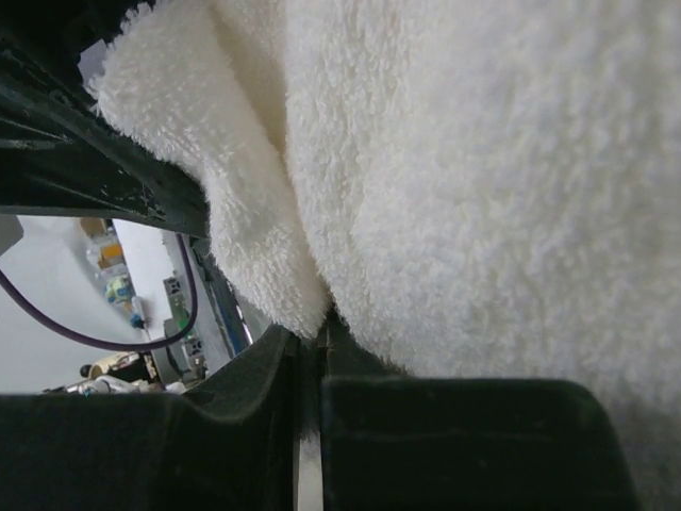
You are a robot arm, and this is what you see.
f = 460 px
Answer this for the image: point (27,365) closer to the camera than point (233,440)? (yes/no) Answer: no
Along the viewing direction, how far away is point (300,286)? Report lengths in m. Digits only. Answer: 0.109
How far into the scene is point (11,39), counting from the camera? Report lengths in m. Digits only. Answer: 0.093
